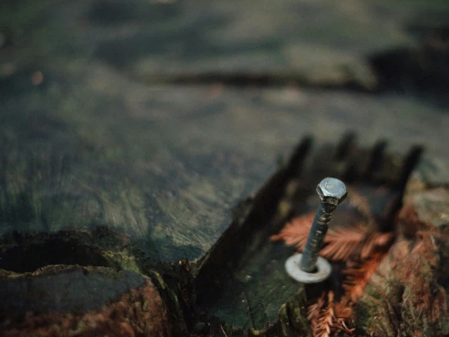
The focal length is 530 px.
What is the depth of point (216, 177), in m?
0.305
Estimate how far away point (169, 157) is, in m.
0.319
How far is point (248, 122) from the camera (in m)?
0.365
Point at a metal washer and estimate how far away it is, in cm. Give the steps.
Location: (305, 275)
Edge pixels: (284, 266), (330, 273)
Size in pixels = √((330 − 284)² + (273 − 266)²) = 47 px
Real size ≈ 2.4 cm
Distance = focal length × real size ÷ size in pixels = 530 × 2.4 ÷ 47 = 27.1 cm
